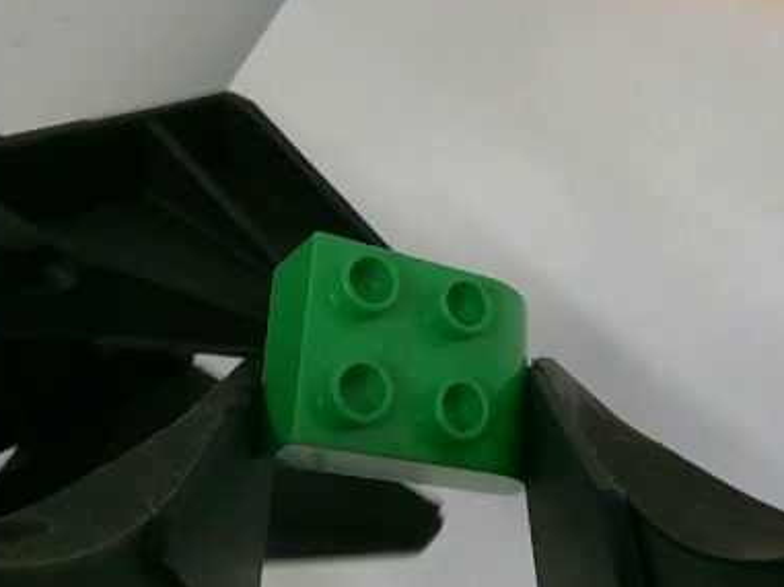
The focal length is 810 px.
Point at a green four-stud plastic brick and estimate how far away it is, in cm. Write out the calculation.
Pixel: (396, 361)
Opposite edges: (266, 345), (525, 378)
Size in pixels = √((525 − 266)² + (378 − 345)²) = 261 px
Physical size ≈ 4.2 cm
Depth = focal length × physical size / size in pixels = 810 × 4.2 / 261 = 13.0 cm
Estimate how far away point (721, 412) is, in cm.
35.8
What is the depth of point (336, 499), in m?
0.18
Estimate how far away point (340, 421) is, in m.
0.12
